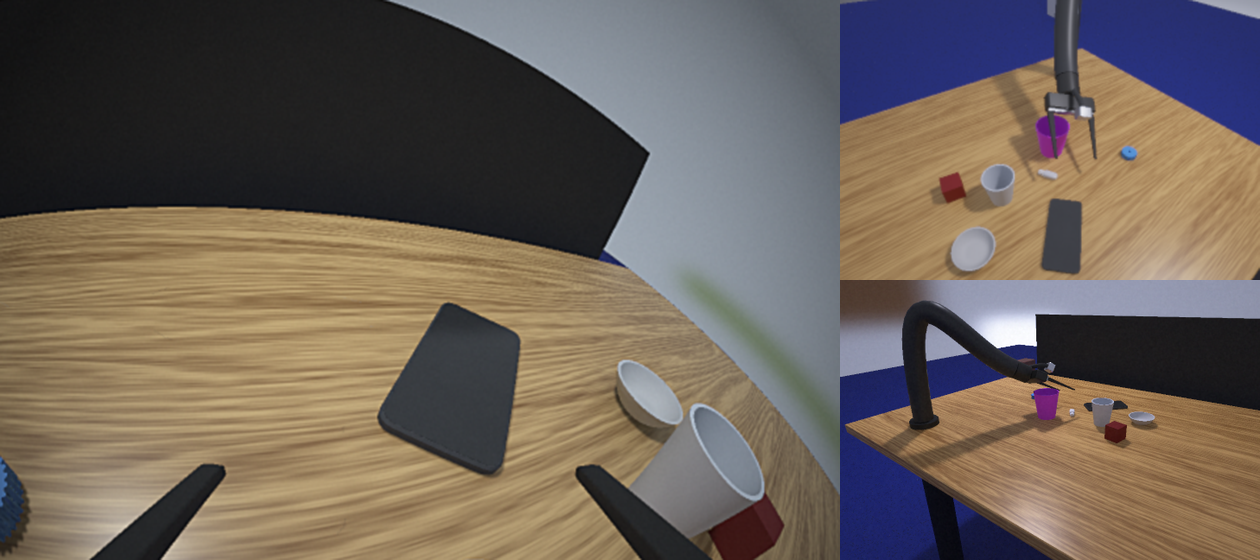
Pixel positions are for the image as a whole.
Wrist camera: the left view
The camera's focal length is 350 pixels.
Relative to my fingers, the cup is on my right.
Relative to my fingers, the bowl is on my right.
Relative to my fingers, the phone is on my right.
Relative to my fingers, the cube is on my right.
